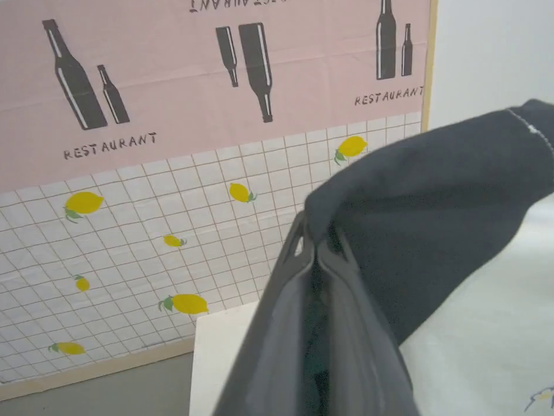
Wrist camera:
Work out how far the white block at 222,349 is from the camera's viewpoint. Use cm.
76.0 centimetres
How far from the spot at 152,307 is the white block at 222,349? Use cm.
21.9 centimetres
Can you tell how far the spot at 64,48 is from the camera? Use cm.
48.5 centimetres
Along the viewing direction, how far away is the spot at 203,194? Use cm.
66.6 centimetres
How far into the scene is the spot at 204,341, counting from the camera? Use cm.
79.0 centimetres
